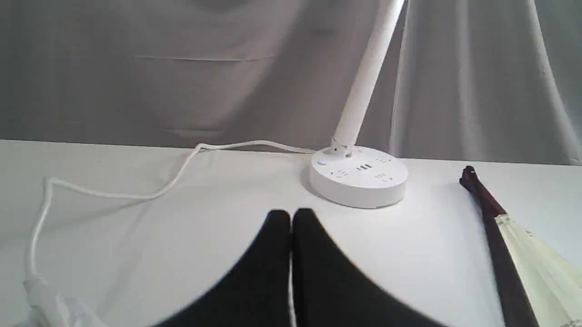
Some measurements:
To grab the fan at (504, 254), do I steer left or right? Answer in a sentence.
The side of the gripper that the fan at (504, 254) is on is the right.
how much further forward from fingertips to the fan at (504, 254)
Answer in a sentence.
Depth-wise, along the approach, the fan at (504, 254) lies in front of the fingers by 28.4 centimetres.
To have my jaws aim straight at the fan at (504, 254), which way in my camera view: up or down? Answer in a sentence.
To line up on the fan at (504, 254), the camera view shows the gripper should go down.
